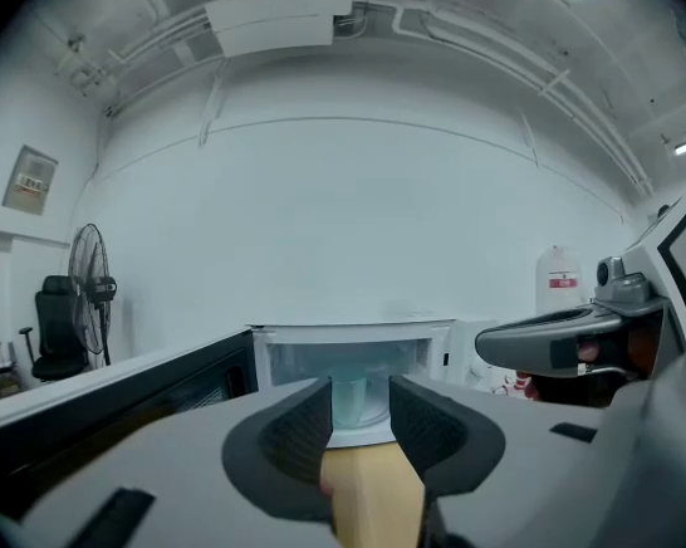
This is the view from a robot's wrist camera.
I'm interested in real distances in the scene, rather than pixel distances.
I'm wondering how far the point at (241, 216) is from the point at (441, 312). ~118.9 centimeters
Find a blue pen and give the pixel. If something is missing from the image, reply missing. missing
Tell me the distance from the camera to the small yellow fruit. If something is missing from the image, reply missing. missing
